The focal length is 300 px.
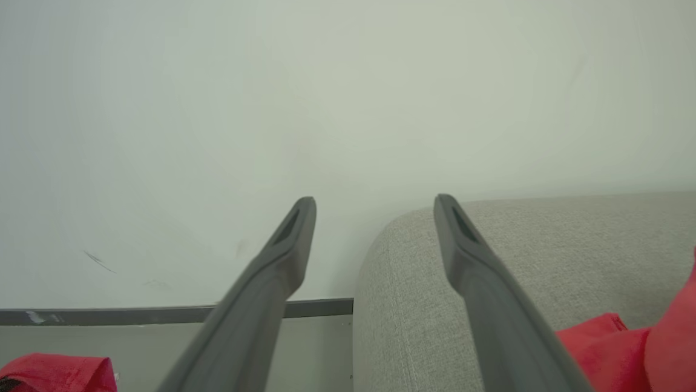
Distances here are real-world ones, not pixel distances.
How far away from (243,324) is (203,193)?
0.426 m

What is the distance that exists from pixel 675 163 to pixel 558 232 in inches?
14.34

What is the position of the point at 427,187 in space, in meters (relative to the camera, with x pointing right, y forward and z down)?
(0.120, 0.442, -0.013)

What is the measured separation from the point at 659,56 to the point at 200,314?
82.4 cm

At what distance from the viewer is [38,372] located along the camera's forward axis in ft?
0.809

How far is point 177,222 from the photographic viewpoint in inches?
18.63

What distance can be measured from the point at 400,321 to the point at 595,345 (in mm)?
127

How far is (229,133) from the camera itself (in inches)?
15.55

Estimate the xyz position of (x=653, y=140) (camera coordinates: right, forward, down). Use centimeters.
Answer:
(44.5, 40.0, -8.1)

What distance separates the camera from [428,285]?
0.240 meters

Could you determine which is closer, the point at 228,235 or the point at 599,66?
the point at 599,66

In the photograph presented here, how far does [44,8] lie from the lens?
0.313m

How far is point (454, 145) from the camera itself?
405 millimetres

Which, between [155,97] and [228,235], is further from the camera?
[228,235]

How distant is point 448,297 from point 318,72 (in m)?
0.281

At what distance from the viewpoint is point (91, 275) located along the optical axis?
537mm

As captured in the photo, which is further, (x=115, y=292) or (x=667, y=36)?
(x=115, y=292)

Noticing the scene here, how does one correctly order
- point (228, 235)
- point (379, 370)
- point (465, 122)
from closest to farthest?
point (379, 370), point (465, 122), point (228, 235)

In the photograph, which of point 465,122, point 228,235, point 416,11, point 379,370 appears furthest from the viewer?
point 228,235

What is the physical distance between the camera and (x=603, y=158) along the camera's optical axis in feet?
1.365

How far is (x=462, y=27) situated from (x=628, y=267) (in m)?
0.281

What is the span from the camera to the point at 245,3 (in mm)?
313

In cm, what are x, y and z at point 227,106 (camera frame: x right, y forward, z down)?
(-15.0, 37.6, -11.1)
